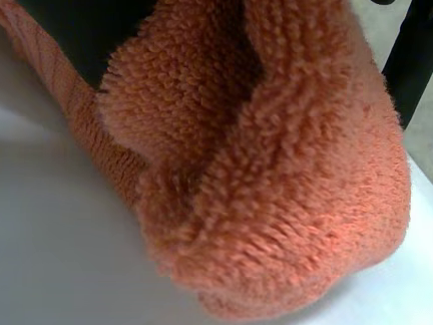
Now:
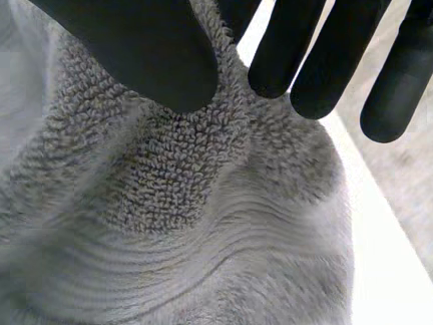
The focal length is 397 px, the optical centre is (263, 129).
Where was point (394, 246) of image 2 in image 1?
out of view
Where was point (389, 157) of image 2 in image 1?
out of view
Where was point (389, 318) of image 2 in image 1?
out of view
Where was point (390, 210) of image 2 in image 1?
out of view
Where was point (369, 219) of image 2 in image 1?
out of view
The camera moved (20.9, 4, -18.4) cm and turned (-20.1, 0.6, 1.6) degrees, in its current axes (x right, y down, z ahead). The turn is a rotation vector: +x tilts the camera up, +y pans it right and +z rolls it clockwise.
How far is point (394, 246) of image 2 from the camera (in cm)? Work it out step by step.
In image 1: out of view, so can't triangulate
Depth ≈ 65.6 cm
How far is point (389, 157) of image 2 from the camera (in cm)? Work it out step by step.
In image 1: out of view, so can't triangulate
Depth ≈ 71.8 cm
